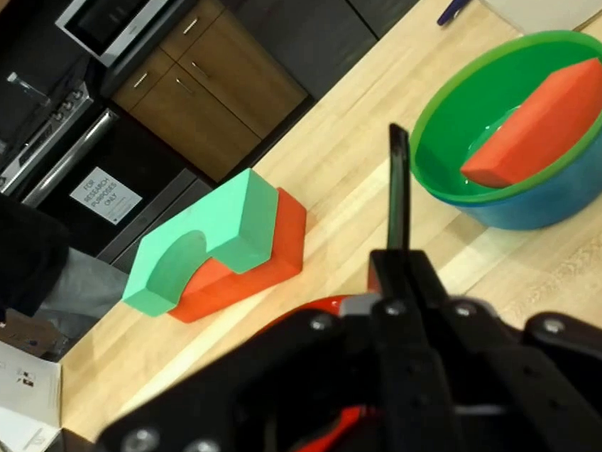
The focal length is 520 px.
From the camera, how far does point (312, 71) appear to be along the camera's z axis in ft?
8.14

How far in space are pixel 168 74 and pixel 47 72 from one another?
2.407 feet

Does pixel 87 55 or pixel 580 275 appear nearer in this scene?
pixel 580 275

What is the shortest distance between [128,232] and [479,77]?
2.76 m

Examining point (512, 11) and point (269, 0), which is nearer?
point (512, 11)

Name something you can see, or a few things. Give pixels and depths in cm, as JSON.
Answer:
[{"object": "orange-red block", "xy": [541, 126], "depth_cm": 26.7}, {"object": "green-and-blue bowl", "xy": [535, 207], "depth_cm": 27.8}, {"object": "green arch block", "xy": [209, 235], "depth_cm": 41.8}, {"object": "red block", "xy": [285, 242], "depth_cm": 43.3}]

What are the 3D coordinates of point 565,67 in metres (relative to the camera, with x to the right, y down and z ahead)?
(0.148, -0.088, 0.290)

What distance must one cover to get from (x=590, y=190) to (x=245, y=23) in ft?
7.33

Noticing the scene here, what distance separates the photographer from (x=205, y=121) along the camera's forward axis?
267.8 cm

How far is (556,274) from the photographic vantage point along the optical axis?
0.29 metres

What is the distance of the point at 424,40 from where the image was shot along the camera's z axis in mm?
511

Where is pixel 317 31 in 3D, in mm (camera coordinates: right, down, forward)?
(76, -884, 2373)

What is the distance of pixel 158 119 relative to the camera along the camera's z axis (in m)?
2.61

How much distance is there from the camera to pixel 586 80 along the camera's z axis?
26.6 cm

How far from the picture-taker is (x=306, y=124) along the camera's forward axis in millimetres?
582

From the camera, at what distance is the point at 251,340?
0.365ft

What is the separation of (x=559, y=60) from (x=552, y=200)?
9.7 cm
